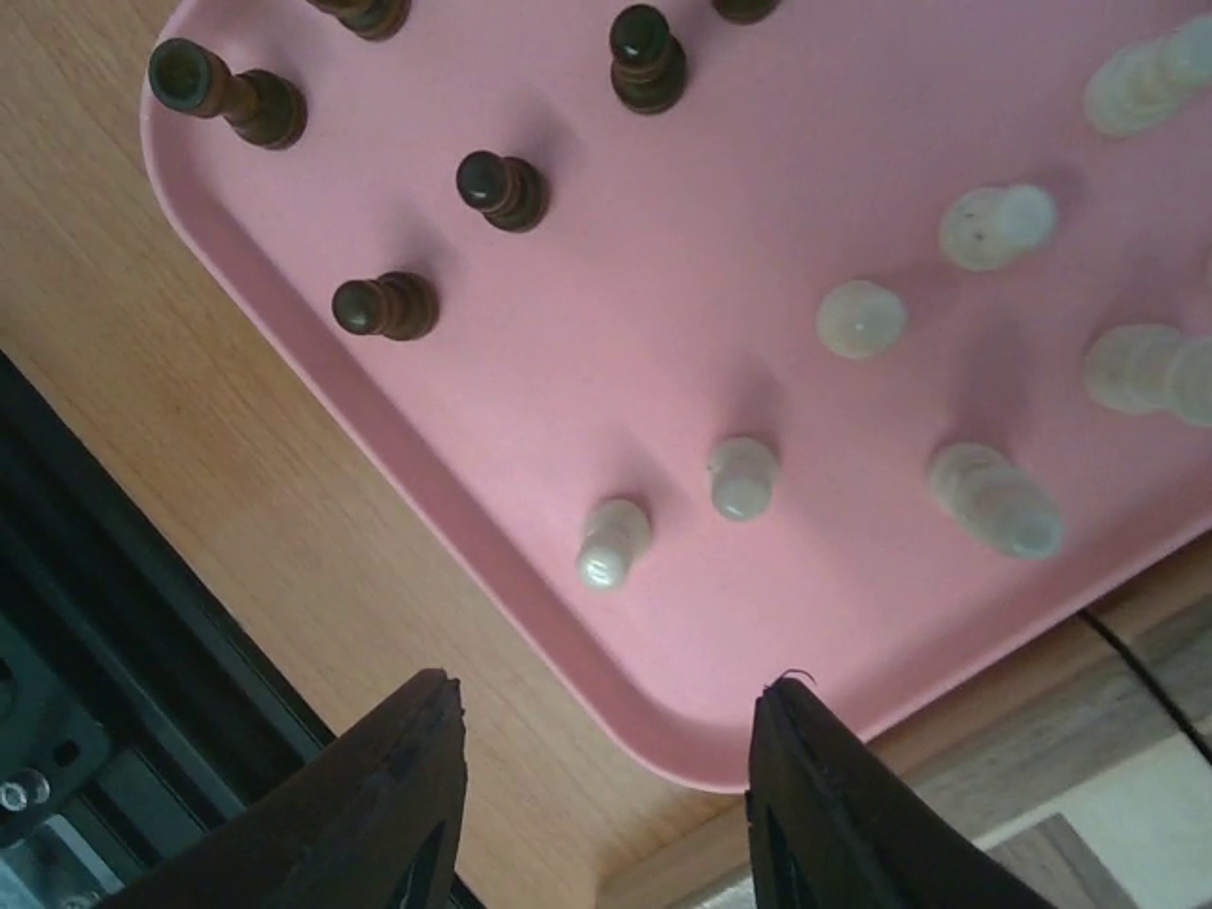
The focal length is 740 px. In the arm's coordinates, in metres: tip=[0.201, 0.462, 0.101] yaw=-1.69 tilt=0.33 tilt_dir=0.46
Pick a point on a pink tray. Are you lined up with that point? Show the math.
Pink tray: at (633, 332)
Spot straight below the gripper: (681, 537)
Gap right in the picture ~ -0.012 m
Gap up in the picture ~ 0.047 m
Picture right, in the arm's axes = (cos(yaw), sin(yaw)) = (cos(-1.69), sin(-1.69)) = (-0.119, -0.993)
Picture up, in the arm's axes = (-sin(yaw), cos(yaw)) = (0.993, -0.119)
Move = gap right * picture right + gap up * picture up = -0.012 * (-0.119, -0.993) + 0.047 * (0.993, -0.119) = (0.048, 0.006) m
Goal = tip + move = (0.201, 0.462) + (0.048, 0.006) = (0.249, 0.468) m
Length of the move = sqrt(0.048**2 + 0.006**2) = 0.048 m
Lined up (within 0.02 m)? 0.048 >= 0.02, so no
